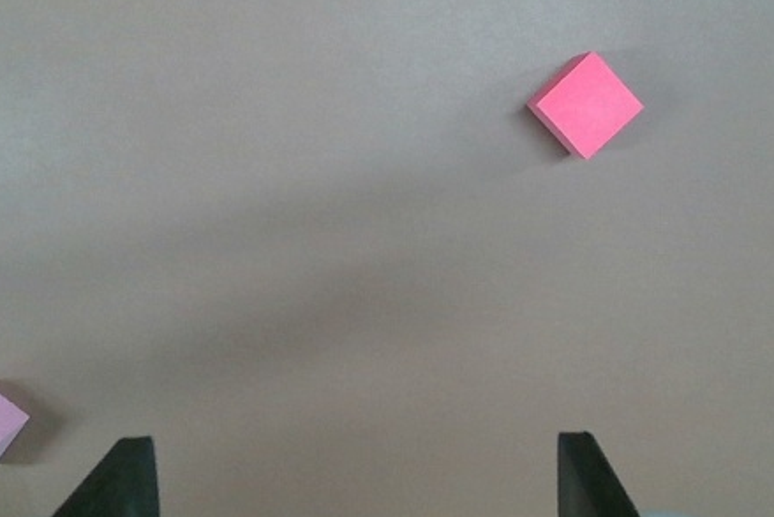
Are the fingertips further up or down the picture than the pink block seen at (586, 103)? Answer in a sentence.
In the picture, the fingertips appear further down.
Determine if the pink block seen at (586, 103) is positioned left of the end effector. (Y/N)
N
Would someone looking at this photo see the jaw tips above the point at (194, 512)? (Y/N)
Y.
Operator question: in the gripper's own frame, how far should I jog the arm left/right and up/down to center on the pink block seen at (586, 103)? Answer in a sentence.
To line the gripper up with the pink block seen at (586, 103) in its own frame, it should move 15.4 cm to the right and 8.8 cm up.
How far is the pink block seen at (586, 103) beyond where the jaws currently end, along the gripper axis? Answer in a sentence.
Measured along the approach axis, the fingertips are short of the pink block seen at (586, 103) by 37.3 cm.
